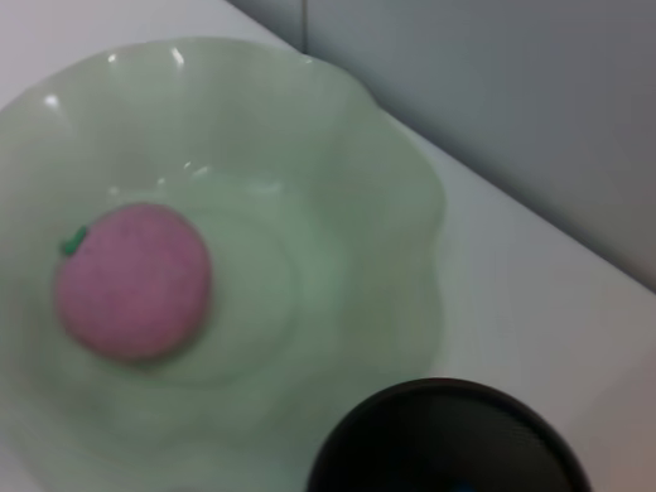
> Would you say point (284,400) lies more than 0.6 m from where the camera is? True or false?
false
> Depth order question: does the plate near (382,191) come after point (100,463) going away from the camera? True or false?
true
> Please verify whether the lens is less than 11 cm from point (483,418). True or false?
false
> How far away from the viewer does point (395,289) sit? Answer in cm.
It's 32.6 cm away.
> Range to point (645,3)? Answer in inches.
Looks like 11.0 in.
